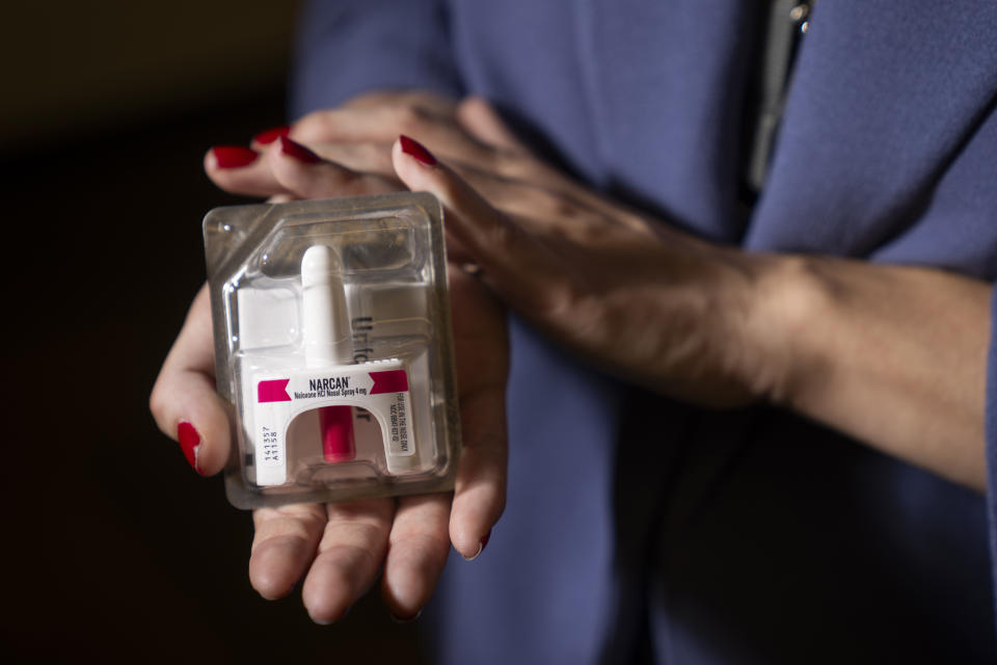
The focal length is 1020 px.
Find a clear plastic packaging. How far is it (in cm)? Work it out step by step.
Position in the image: (332, 346)
Opposite edges: (320, 203), (348, 496)
Span in the image = sqrt((348 - 320)**2 + (496 - 203)**2) = 294 px
True span ~ 8.6 cm
Distance from the camera = focal length * true span / span in the image = 1020 * 8.6 / 294 = 29.8 cm
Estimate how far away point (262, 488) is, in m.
0.299
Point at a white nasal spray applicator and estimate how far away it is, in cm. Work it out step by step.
Position in the image: (328, 341)
Opposite edges: (318, 245), (339, 461)
Span in the image = sqrt((339 - 318)**2 + (461 - 245)**2) = 217 px
True span ~ 6.0 cm
Distance from the camera = focal length * true span / span in the image = 1020 * 6.0 / 217 = 28.2 cm
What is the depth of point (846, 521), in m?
0.373
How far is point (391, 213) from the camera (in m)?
0.301
